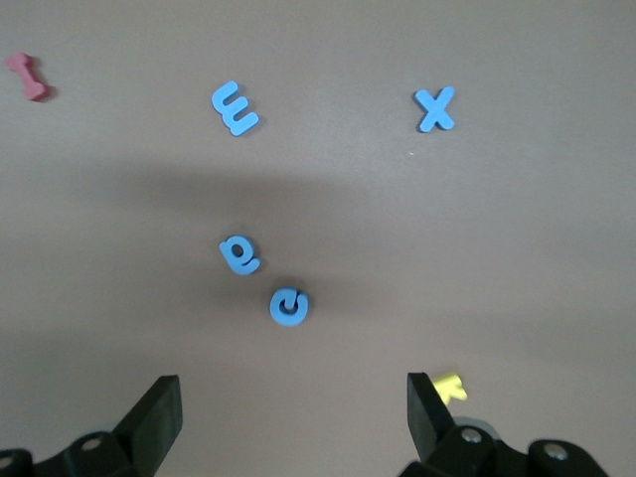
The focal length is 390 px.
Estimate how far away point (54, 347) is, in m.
0.334
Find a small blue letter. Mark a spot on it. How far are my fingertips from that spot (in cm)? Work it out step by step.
Where the fingertips would meet: pixel (294, 380), depth ≈ 16.4 cm
Small blue letter: pixel (243, 263), depth ≈ 31.6 cm
Ahead = object depth - fingertip depth = 31.6 - 16.4 = 15.2 cm
Right of the fingertips ≈ -5.2 cm
Down from the fingertips ≈ -4.0 cm
Distance = sqrt(ahead^2 + right^2 + down^2) = sqrt(15.2^2 + (-5.2)^2 + (-4.0)^2) = 16.6 cm
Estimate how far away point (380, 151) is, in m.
0.303
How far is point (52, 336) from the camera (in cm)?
33.2
